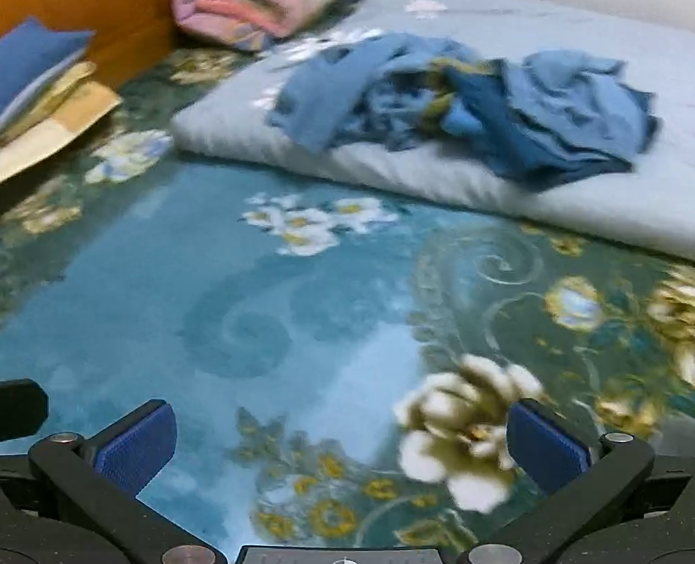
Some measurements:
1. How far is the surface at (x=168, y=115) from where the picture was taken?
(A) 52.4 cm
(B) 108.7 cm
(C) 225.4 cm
(B) 108.7 cm
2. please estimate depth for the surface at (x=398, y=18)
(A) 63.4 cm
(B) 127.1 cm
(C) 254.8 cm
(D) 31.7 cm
(B) 127.1 cm
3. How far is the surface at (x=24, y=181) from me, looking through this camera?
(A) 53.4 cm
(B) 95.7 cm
(B) 95.7 cm
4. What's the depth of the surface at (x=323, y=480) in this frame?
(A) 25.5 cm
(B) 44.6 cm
(B) 44.6 cm
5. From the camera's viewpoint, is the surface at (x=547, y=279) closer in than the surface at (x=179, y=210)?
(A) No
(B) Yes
(B) Yes
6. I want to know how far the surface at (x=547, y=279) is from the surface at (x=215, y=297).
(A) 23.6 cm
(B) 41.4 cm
(B) 41.4 cm
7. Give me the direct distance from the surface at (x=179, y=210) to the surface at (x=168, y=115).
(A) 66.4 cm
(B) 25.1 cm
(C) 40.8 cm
(C) 40.8 cm
